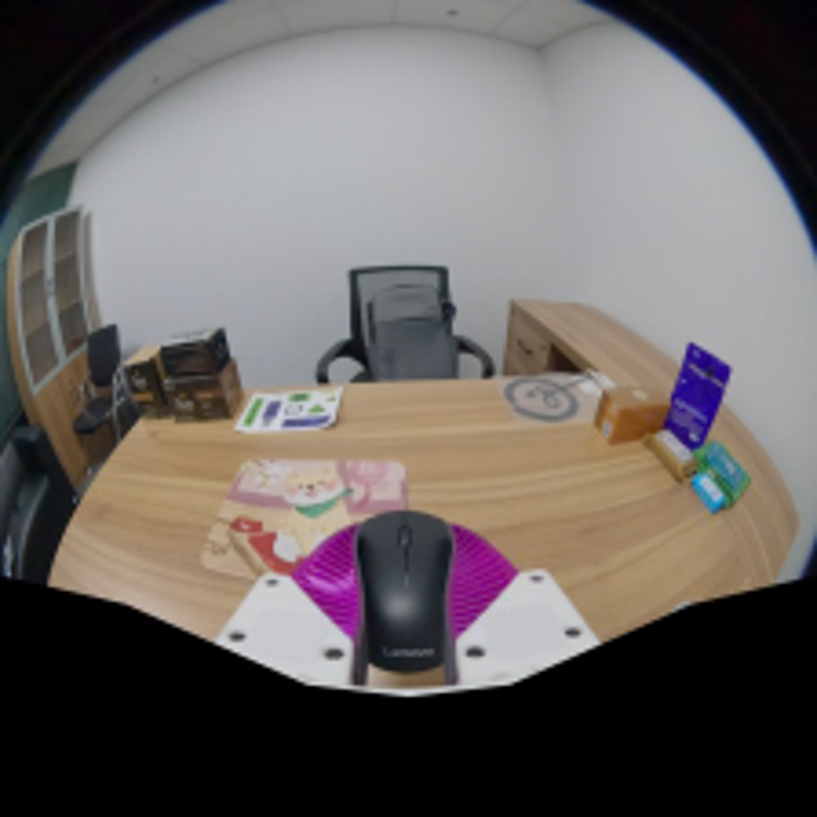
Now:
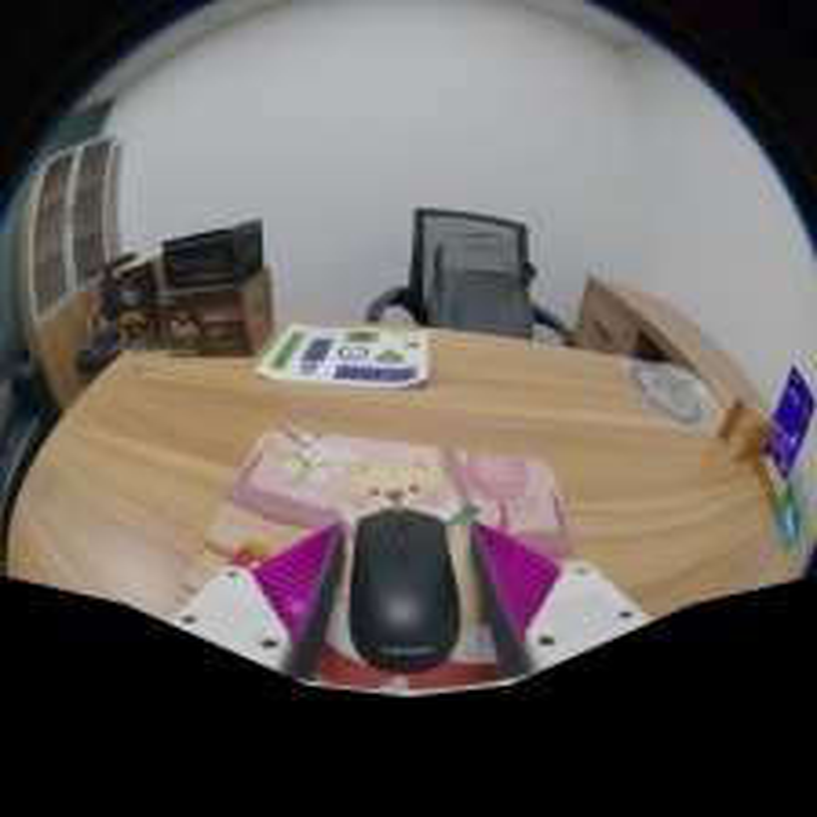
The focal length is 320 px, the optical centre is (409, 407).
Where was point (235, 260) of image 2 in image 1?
[211, 360]
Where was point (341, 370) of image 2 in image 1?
[286, 422]
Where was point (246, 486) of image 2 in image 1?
[235, 491]
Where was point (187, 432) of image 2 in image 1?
[199, 468]
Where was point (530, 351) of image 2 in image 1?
[415, 390]
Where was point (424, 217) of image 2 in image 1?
[358, 275]
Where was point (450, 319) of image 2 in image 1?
[385, 364]
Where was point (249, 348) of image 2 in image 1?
[228, 413]
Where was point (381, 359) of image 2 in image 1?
[310, 411]
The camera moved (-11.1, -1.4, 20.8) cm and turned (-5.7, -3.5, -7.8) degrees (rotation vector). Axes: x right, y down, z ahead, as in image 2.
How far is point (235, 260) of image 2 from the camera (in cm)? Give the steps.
Same point in image 1: (211, 360)
Lens distortion: too large to triangulate
Estimated depth ≈ 29.8 cm
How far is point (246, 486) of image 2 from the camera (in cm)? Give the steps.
Same point in image 1: (235, 491)
Lens distortion: too large to triangulate
Estimated depth ≈ 21.8 cm
